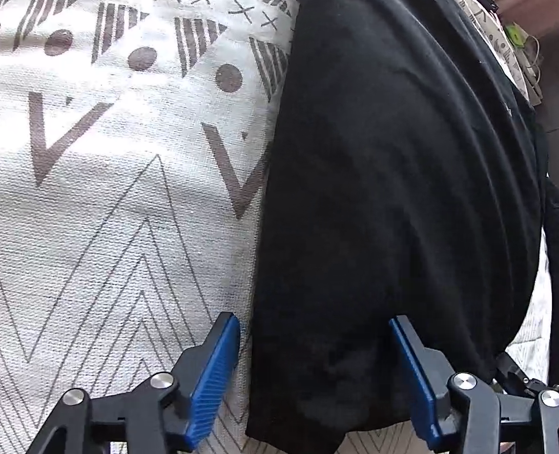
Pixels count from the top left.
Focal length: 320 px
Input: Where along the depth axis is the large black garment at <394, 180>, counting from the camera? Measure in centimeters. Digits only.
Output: 12.4
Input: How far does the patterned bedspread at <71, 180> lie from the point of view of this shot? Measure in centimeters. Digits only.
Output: 9.0
